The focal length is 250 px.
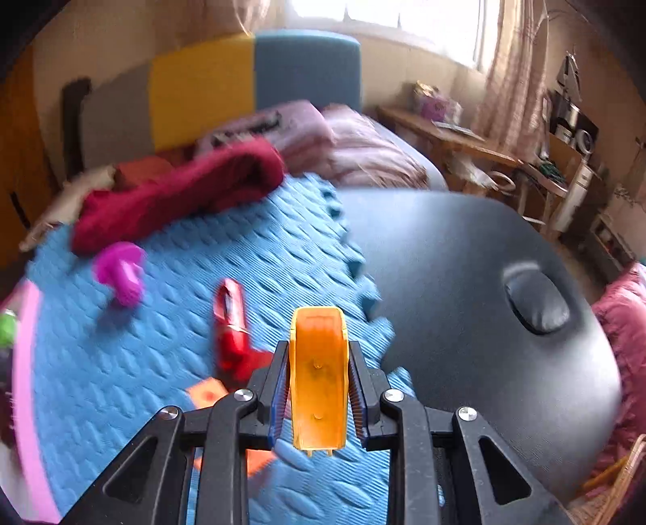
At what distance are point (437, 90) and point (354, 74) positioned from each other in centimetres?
62.6

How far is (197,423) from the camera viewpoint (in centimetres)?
6.6

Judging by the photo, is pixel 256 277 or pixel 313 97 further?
pixel 313 97

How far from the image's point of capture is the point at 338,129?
19.43 inches

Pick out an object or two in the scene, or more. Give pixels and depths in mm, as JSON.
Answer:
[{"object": "red lipstick-like tube", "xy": [231, 334], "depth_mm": 153}, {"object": "small orange block", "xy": [206, 393], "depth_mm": 127}, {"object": "purple plastic spool", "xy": [121, 271], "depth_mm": 171}]

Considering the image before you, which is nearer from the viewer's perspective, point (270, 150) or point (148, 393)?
point (148, 393)

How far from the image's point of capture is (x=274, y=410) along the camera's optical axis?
0.239ft

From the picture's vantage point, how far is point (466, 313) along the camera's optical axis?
0.221 meters

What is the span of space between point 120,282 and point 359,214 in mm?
283

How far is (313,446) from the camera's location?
3.84 inches

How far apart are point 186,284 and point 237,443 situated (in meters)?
0.186

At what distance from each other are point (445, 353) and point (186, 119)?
93.6 centimetres

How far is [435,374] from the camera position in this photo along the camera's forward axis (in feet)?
0.561

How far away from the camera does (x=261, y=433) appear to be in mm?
64

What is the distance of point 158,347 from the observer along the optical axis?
0.165 metres

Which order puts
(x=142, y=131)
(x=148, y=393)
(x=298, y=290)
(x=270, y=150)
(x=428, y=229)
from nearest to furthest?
1. (x=148, y=393)
2. (x=298, y=290)
3. (x=270, y=150)
4. (x=428, y=229)
5. (x=142, y=131)

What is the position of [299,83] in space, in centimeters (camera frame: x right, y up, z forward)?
(-5.9, 66.2, 63.1)

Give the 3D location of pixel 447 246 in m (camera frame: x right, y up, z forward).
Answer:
(0.167, 0.045, 0.284)
